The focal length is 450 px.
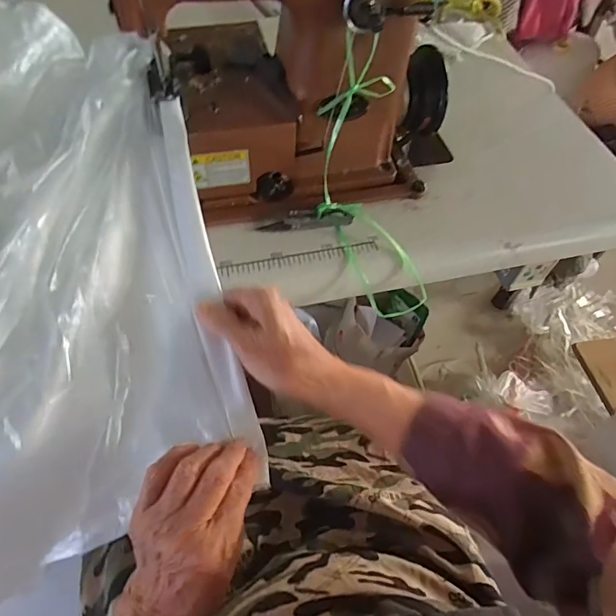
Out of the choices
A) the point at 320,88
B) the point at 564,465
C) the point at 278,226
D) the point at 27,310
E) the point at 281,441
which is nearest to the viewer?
the point at 564,465

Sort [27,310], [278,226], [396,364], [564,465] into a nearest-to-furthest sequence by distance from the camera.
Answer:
1. [564,465]
2. [27,310]
3. [278,226]
4. [396,364]

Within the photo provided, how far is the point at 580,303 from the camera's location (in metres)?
1.335

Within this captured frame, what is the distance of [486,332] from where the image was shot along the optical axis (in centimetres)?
138.1

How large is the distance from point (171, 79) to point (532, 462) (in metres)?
0.443

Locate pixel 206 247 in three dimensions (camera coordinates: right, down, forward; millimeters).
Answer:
(-84, -50, 376)

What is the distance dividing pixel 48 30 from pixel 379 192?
0.432 m

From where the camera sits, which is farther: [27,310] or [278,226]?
[278,226]

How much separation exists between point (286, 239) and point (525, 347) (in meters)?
0.987

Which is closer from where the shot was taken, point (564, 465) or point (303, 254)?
point (564, 465)

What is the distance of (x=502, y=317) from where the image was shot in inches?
52.33

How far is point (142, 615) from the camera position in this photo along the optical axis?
304 mm

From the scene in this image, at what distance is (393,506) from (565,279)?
0.782m

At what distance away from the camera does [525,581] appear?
30.9 cm

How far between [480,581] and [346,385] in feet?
0.886

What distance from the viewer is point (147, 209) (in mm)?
383

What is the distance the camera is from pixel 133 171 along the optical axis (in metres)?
0.389

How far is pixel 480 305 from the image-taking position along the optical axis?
137.2 centimetres

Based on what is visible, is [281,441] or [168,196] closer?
[168,196]

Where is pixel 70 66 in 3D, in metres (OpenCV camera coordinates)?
(-0.249, -0.254, 0.476)

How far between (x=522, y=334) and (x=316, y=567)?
3.508 feet

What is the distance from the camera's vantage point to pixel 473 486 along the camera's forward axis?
12.34 inches

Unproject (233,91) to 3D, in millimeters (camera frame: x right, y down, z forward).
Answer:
(-72, -210, 440)
